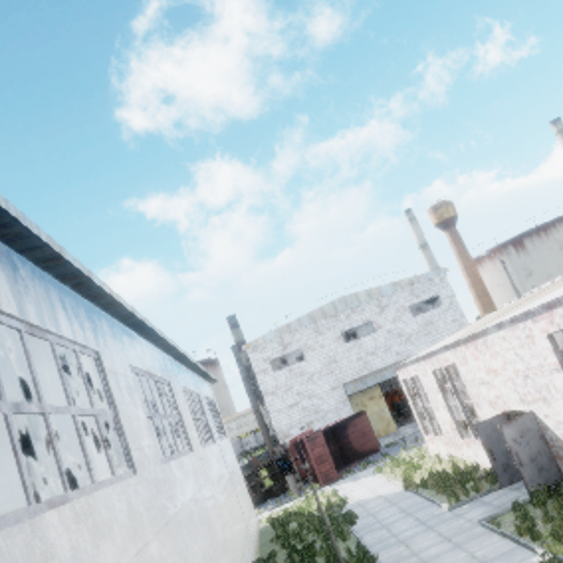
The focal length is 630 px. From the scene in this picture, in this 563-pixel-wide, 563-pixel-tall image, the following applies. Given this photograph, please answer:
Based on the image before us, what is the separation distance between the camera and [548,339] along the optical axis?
16257 millimetres

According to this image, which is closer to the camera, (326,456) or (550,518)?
(550,518)

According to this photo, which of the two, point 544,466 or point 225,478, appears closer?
point 544,466

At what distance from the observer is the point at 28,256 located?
842 centimetres

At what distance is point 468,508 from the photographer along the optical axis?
20458mm

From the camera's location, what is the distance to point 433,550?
17.7 m

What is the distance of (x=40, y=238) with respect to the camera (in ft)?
26.0

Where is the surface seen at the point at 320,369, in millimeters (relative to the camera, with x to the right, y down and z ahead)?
(3444, 7306, 53332)

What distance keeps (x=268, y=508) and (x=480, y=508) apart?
21.5m

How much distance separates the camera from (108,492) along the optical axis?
8.43 m

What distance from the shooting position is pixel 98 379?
10663 mm

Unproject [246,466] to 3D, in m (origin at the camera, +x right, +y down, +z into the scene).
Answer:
(-2.16, 12.48, 43.82)

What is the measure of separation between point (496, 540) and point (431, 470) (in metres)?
11.1

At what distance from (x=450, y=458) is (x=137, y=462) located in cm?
2116

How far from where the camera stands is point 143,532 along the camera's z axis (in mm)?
9519

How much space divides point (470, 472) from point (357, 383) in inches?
1116

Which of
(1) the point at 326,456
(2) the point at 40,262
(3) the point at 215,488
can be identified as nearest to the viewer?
(2) the point at 40,262

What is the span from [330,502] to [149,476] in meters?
20.7

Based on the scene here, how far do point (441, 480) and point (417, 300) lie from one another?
3052cm

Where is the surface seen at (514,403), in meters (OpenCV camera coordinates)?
(7.51, 3.87, 20.08)

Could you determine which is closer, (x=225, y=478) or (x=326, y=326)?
(x=225, y=478)

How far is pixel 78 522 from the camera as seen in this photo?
6.95 m

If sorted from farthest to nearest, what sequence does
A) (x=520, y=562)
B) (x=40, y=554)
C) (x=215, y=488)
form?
1. (x=215, y=488)
2. (x=520, y=562)
3. (x=40, y=554)
